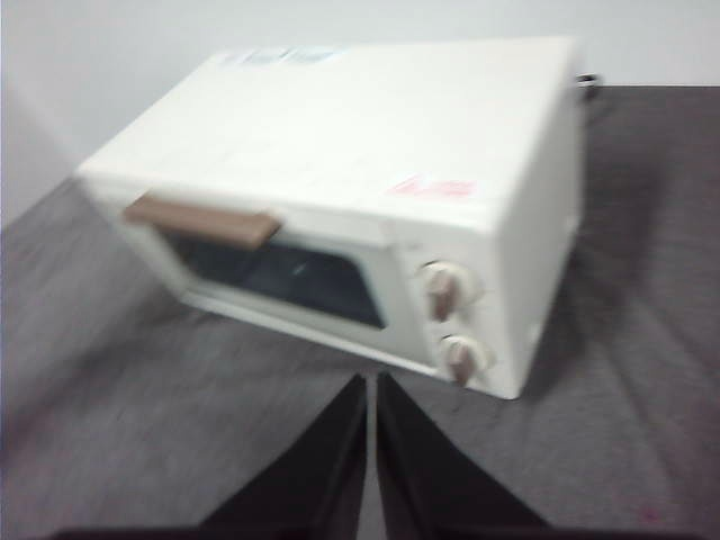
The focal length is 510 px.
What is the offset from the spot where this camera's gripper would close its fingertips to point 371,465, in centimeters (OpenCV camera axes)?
(0.1, 12.4, 27.3)

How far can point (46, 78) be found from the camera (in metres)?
1.11

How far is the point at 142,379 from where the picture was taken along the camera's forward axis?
51.5 cm

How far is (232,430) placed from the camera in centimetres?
44.8

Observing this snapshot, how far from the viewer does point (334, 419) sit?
0.10 meters

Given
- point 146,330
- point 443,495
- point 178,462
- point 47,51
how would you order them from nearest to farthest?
point 443,495
point 178,462
point 146,330
point 47,51

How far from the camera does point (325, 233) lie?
1.062ft

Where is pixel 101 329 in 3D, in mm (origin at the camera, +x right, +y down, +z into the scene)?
(-306, 70, 584)

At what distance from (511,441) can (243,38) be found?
74.0cm

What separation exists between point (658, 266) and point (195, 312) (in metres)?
0.47

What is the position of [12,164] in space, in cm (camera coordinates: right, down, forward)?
(-80.4, -23.5, 114.8)

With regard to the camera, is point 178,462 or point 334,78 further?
point 178,462

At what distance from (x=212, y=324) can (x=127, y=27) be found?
0.65 metres

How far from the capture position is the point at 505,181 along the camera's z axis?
272mm

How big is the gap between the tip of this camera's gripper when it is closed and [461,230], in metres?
0.15

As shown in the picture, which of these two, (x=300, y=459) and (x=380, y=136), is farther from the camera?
(x=380, y=136)

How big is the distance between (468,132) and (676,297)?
25.5 cm

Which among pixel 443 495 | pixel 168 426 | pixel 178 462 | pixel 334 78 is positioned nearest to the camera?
pixel 443 495

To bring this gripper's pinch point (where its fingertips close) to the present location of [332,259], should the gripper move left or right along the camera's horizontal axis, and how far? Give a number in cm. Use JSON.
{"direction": "left", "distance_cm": 2.6}

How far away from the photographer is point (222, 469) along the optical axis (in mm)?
425

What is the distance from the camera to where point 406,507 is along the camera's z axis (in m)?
0.08

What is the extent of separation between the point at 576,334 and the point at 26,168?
49.12 inches

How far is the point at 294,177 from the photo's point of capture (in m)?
0.33

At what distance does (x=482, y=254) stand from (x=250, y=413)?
0.935 ft

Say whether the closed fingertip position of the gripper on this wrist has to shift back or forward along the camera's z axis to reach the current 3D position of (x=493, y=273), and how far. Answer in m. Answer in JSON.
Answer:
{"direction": "forward", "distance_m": 0.154}

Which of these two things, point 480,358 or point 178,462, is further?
point 178,462

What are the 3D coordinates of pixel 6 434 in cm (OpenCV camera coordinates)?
(-36.4, 16.7, 50.8)
